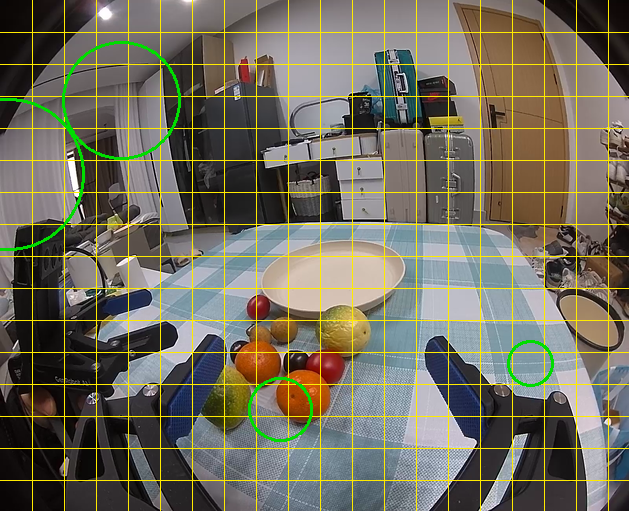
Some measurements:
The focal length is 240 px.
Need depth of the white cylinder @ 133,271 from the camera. around 594 millimetres
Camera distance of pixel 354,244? around 435 millimetres
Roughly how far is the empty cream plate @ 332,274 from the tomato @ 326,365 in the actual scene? around 201 millimetres
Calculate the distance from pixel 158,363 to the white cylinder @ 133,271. around 544 millimetres
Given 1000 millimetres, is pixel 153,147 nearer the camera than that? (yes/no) no
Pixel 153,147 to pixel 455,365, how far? around 4005 millimetres
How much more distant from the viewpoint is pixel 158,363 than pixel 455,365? around 167 millimetres
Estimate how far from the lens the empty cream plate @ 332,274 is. around 382 millimetres
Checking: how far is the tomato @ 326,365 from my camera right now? around 196 millimetres
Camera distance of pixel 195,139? around 2324 millimetres
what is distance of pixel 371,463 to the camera around 133 millimetres
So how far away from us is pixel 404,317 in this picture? around 277 millimetres
